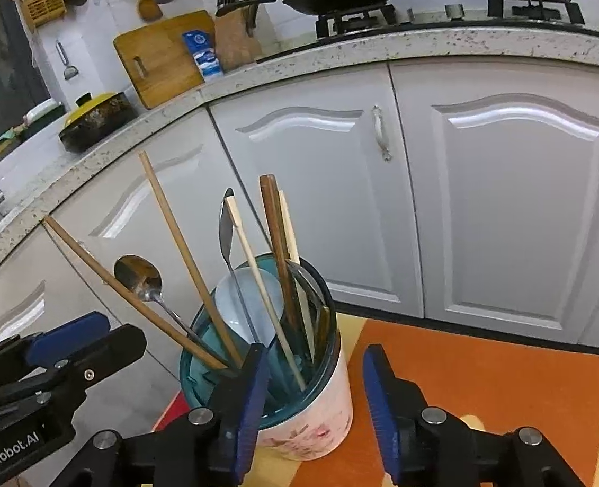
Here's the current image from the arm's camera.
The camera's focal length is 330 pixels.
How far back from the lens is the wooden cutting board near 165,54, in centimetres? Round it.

About 86 centimetres from the camera.

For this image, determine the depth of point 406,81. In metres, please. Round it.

About 0.47 metres.

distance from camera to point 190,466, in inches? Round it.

Looks like 2 inches.

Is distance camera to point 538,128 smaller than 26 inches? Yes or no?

Yes

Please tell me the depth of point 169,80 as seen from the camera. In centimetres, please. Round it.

Somewhere near 89 centimetres.

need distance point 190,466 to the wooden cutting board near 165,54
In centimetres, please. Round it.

The distance is about 111 centimetres.

